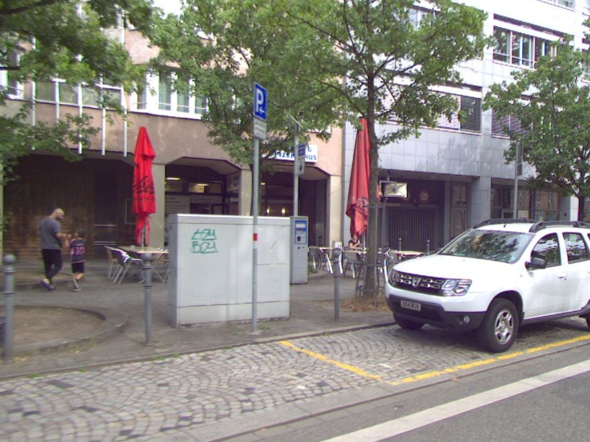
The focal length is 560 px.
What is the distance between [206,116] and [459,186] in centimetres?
1572

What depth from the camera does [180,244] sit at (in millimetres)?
7807

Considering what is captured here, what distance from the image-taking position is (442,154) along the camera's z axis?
2345 cm

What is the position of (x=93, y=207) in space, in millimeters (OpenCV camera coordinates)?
(-7019, -458, 20495)

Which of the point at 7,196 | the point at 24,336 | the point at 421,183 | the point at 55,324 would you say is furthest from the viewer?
the point at 421,183

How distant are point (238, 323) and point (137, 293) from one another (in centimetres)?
404

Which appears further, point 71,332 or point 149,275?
point 71,332

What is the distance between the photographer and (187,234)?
7.87 meters

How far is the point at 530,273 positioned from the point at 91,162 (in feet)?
55.3

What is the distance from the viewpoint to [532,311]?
7366 millimetres

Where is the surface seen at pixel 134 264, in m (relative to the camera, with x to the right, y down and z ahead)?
(-3.76, 0.99, 13.67)

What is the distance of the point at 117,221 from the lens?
20.8 meters

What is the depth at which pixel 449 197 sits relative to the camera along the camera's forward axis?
26800 mm

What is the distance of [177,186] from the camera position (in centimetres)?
2627

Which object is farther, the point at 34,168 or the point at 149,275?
the point at 34,168

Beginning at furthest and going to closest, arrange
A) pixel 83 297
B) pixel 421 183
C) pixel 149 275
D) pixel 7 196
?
pixel 421 183, pixel 7 196, pixel 83 297, pixel 149 275

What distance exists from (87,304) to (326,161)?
13.2 m

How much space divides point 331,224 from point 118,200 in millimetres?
7807

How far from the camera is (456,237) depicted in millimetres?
8646

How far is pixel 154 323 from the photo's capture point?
8.05 meters

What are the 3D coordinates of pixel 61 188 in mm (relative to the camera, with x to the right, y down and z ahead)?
(-7955, -1071, 20045)

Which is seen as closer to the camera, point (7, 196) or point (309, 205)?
point (7, 196)

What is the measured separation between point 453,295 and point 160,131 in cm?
1416
